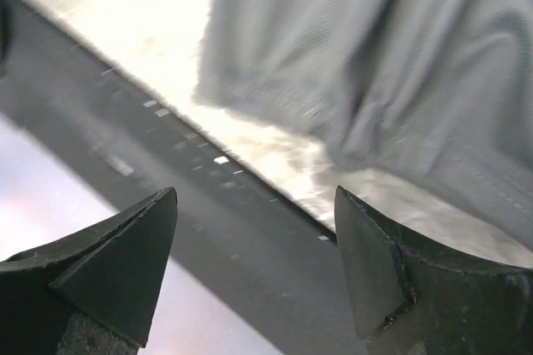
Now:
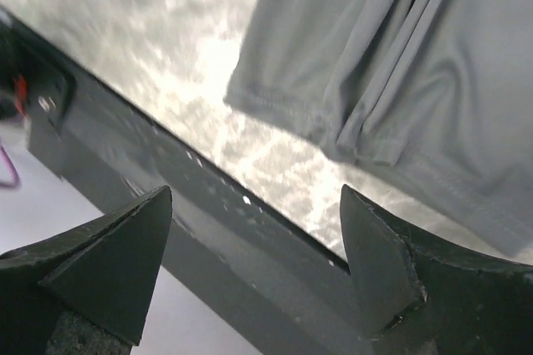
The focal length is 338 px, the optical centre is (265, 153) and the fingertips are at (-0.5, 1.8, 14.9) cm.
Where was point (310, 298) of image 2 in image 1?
[298, 274]
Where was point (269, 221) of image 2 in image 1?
[248, 186]
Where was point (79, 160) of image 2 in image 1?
[33, 105]
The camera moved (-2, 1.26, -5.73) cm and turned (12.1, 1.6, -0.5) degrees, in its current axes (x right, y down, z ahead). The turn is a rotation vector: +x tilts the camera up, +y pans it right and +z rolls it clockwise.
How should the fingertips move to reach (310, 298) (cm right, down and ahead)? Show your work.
Same point in image 1: (298, 274)
Lens distortion: small
Without the rotation = (298, 274) rotated by (-12.1, -1.6, 0.5) degrees = (290, 362)
Disparity in y = 362 - 298 = 64 px
Pixels from centre = 362 - 153 = 209 px
Depth = (focal length · move down - pixels from centre · move ahead) / disparity = (338 · 1.26 - 209 · (-5.73)) / 64 = (425.88 - (-1197.57)) / 64 = 1623.45 / 64 = 25.4 cm
Right of the camera = (x - centre x) · depth / focal length = (310 - 265) · 25.4 / 338 = 3.4 cm
Down from the camera = (y - centre y) · depth / focal length = (298 - 153) · 25.4 / 338 = 10.9 cm
Offset = (right, down, depth) - fingertips = (3.4, 10.9, 25.4) - (-0.5, 1.8, 14.9) = (3.9, 9.1, 10.5) cm
If I closed now, would that point be between the fingertips? no
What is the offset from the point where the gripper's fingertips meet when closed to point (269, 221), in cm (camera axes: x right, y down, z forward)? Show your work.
Same point in image 1: (248, 186)
Lens distortion: small
Without the rotation = (248, 186) rotated by (-12.1, -1.6, 0.5) degrees = (237, 261)
Disparity in y = 261 - 221 = 40 px
Pixels from centre = 261 - 153 = 108 px
Depth = (focal length · move down - pixels from centre · move ahead) / disparity = (338 · 1.26 - 108 · (-5.73)) / 40 = (425.88 - (-618.84)) / 40 = 1044.72 / 40 = 26.1 cm
Right of the camera = (x - centre x) · depth / focal length = (269 - 265) · 26.1 / 338 = 0.3 cm
Down from the camera = (y - centre y) · depth / focal length = (221 - 153) · 26.1 / 338 = 5.3 cm
Offset = (right, down, depth) - fingertips = (0.3, 5.3, 26.1) - (-0.5, 1.8, 14.9) = (0.8, 3.5, 11.2) cm
If I closed now, would that point be between the fingertips? no
